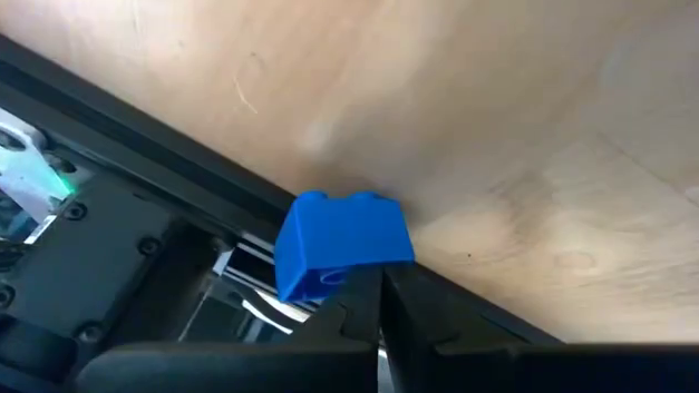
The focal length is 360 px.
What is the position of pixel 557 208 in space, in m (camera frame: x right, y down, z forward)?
(0.051, 0.003, 0.087)

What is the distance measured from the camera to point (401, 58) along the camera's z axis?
0.069 meters

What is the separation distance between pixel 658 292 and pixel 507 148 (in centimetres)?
6.9

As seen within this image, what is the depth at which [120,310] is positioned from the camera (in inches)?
3.76

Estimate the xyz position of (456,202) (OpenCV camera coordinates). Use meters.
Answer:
(0.030, 0.002, 0.100)

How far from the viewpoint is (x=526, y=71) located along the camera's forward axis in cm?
6.2

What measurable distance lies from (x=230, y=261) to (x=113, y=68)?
8.0 centimetres

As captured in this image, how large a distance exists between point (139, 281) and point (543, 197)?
0.355 feet

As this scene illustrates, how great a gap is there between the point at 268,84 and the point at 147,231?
2.15 inches

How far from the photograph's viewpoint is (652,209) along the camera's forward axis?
0.077 m

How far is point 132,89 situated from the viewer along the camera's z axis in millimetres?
111

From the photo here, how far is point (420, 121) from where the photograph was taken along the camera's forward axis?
0.264ft

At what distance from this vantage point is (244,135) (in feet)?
0.361

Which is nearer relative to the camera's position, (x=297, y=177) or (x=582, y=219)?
(x=582, y=219)

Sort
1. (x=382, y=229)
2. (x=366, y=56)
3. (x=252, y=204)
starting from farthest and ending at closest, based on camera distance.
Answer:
(x=252, y=204), (x=382, y=229), (x=366, y=56)

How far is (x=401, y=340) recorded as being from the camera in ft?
0.248

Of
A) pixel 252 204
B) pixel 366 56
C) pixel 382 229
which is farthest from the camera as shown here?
pixel 252 204

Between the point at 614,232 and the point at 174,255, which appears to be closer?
the point at 614,232

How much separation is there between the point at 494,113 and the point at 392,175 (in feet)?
0.115

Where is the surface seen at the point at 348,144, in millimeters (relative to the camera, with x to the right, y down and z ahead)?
(0, -14, 96)

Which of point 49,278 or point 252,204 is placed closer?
point 49,278

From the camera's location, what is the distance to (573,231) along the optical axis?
91mm

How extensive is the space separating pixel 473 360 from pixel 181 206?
0.096 m
